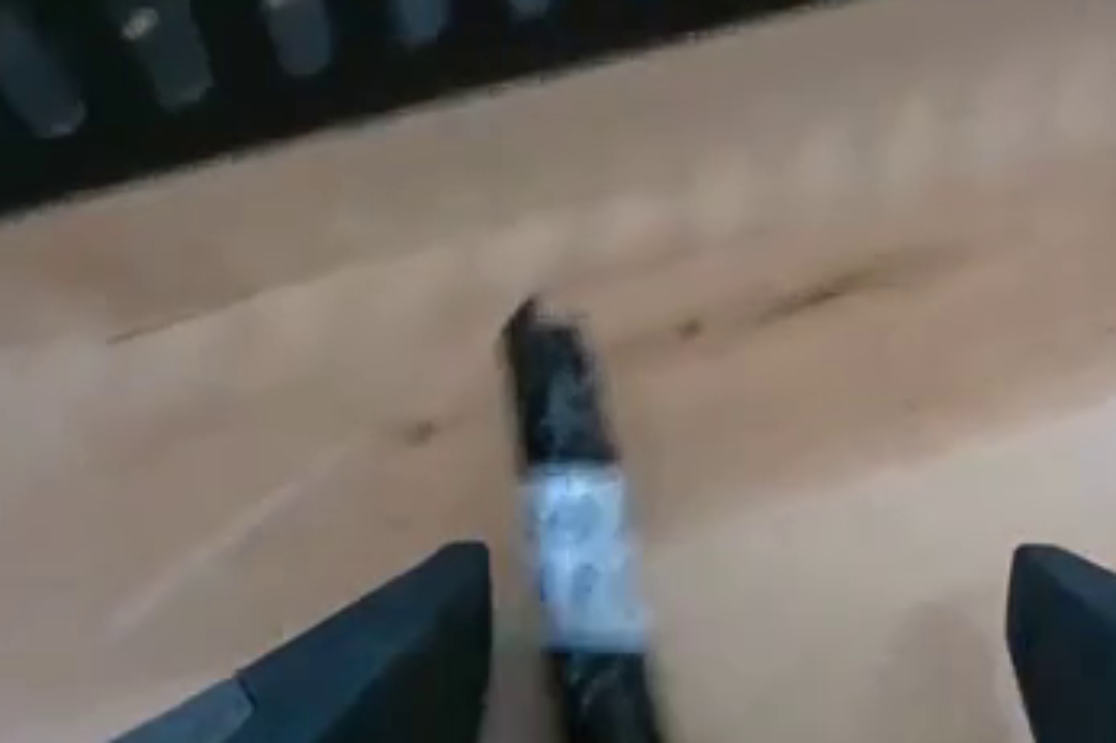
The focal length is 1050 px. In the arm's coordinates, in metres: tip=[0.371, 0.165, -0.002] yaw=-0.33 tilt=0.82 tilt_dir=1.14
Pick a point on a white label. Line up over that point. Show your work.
White label: at (574, 503)
Spot straight below the gripper: (725, 632)
Error right in the image: about -0.018 m
Error up in the image: about 0.012 m
Image right, in the arm's axes = (cos(yaw), sin(yaw)) = (cos(-0.33), sin(-0.33)) = (0.946, -0.324)
Image up, in the arm's axes = (-sin(yaw), cos(yaw)) = (0.324, 0.946)
Move = error right * image right + error up * image up = -0.018 * (0.946, -0.324) + 0.012 * (0.324, 0.946) = (-0.013, 0.017) m
Goal = tip + move = (0.371, 0.165) + (-0.013, 0.017) = (0.358, 0.182) m
Length of the move = sqrt((-0.013)^2 + 0.017^2) = 0.021 m
Lined up to begin with (within 0.02 m)? 0.021 >= 0.02, so no
